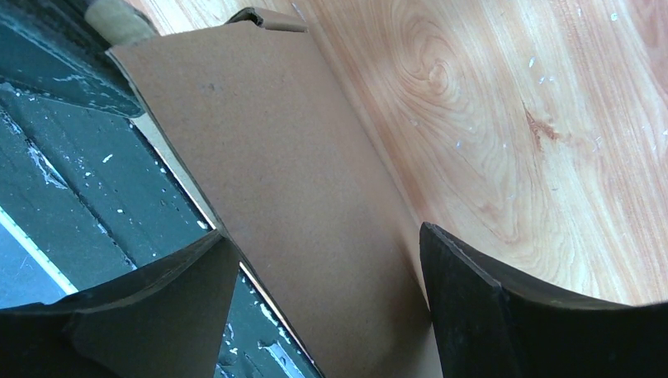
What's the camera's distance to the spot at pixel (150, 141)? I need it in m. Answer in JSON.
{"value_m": 0.214}
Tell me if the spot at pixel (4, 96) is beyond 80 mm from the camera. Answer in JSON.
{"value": true}
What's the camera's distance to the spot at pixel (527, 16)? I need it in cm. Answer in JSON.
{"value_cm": 17.5}
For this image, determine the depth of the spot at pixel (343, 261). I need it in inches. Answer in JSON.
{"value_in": 4.4}
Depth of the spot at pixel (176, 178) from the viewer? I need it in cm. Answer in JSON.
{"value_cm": 22.2}
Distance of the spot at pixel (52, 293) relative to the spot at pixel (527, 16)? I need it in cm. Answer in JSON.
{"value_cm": 35.6}
